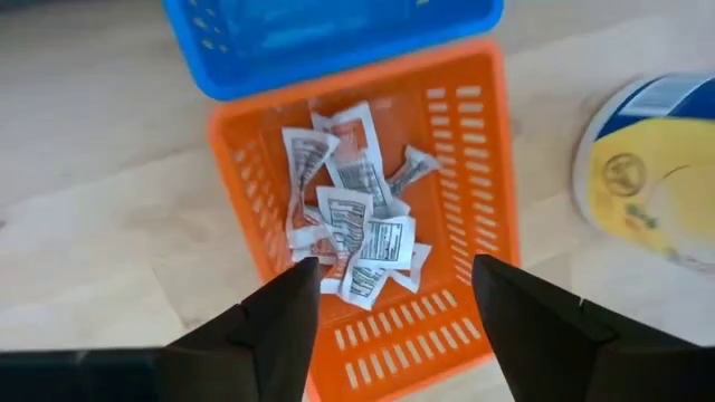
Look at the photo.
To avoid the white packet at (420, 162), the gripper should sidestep left.
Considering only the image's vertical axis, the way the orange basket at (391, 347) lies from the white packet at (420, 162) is down.
